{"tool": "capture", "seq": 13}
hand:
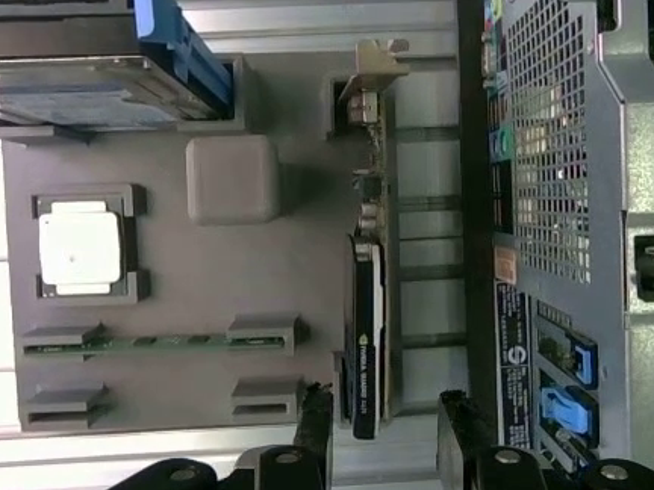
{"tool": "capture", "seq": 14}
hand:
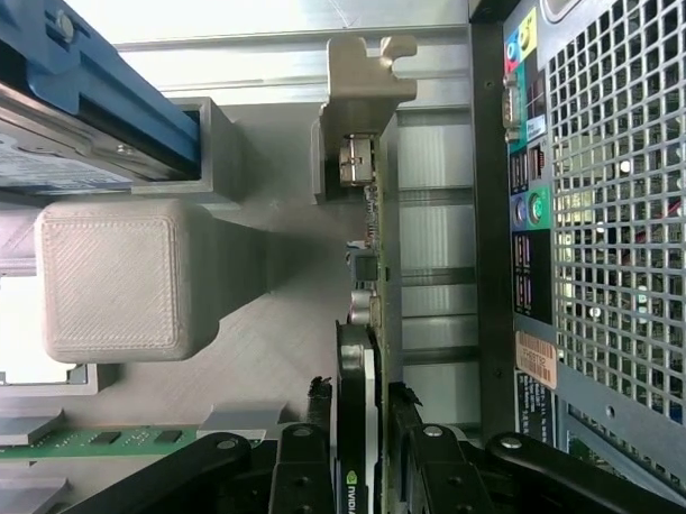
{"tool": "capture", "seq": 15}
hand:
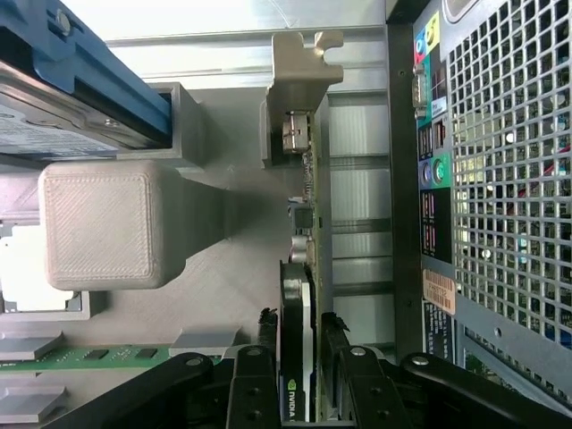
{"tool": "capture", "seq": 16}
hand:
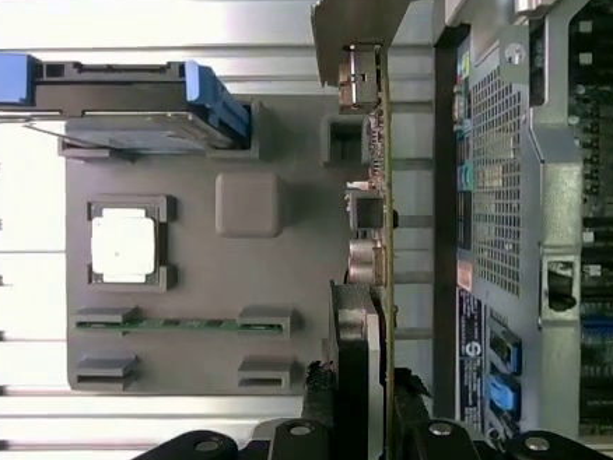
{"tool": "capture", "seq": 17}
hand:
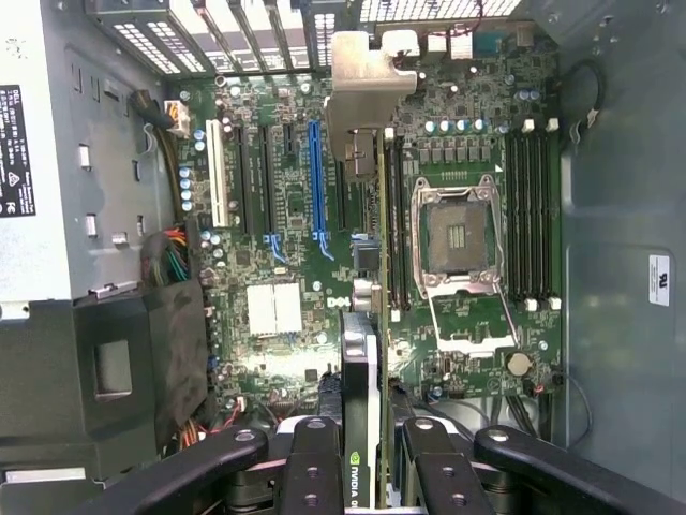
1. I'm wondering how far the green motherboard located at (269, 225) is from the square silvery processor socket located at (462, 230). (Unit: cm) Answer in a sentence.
In the real scene, the square silvery processor socket located at (462, 230) and the green motherboard located at (269, 225) are separated by 16.3 cm, point to point.
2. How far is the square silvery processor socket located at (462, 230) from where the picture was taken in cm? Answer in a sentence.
As far as I can tell, the square silvery processor socket located at (462, 230) is 35.8 cm from the camera.
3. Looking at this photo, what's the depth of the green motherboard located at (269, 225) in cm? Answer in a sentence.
The camera's distance to the green motherboard located at (269, 225) comes out to 35.3 cm.
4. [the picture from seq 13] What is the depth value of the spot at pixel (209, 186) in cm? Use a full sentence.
The camera's distance to the spot at pixel (209, 186) comes out to 19.6 cm.
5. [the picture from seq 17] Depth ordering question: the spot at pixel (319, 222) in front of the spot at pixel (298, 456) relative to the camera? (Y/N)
N.
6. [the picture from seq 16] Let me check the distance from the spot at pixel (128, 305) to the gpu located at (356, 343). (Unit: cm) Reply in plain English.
Straight-line distance, the spot at pixel (128, 305) to the gpu located at (356, 343): 28.7 cm.
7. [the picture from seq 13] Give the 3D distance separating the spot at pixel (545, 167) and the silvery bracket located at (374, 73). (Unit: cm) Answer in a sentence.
The real-world distance between the spot at pixel (545, 167) and the silvery bracket located at (374, 73) is approximately 8.2 cm.
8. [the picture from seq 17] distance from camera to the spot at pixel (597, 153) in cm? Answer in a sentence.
The spot at pixel (597, 153) appears at a camera distance of 31.0 cm.
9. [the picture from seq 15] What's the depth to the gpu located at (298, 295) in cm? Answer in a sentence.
From where the picture was taken, the gpu located at (298, 295) is about 14.4 cm away.
